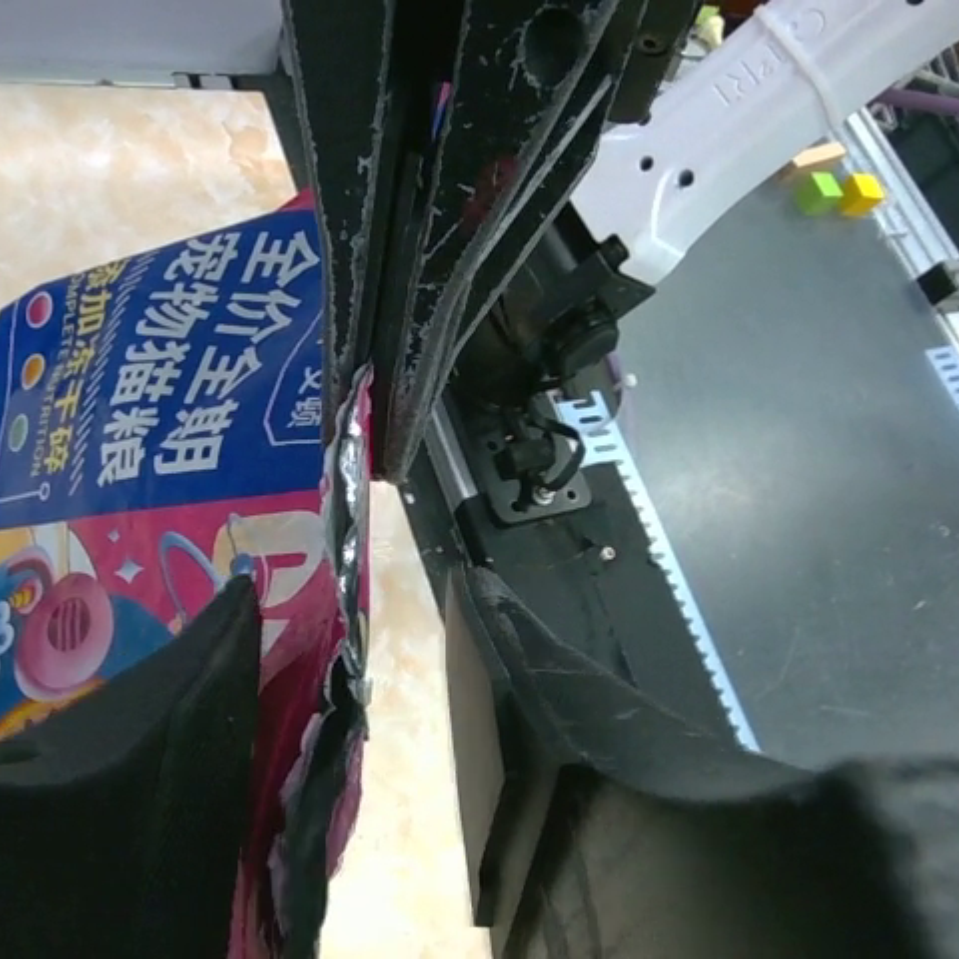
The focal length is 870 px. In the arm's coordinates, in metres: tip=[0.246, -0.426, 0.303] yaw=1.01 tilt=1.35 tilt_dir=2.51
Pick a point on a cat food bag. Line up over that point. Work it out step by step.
Cat food bag: pixel (92, 470)
Going straight down, the gripper lands at: (192, 798)
Error right in the image ≈ -0.052 m
Error up in the image ≈ 0.053 m
Image right, in the arm's axes = (cos(yaw), sin(yaw)) = (cos(1.01), sin(1.01)) = (0.532, 0.847)
Image up, in the arm's axes = (-sin(yaw), cos(yaw)) = (-0.847, 0.532)
Move = error right × image right + error up × image up = -0.052 × (0.532, 0.847) + 0.053 × (-0.847, 0.532) = (-0.073, -0.016) m
New position = tip + move = (0.246, -0.426) + (-0.073, -0.016) = (0.173, -0.442) m
Distance to move = √((-0.073)² + (-0.016)²) = 0.075 m
Already lined up (within 0.02 m)? 0.075 ≥ 0.02, so no
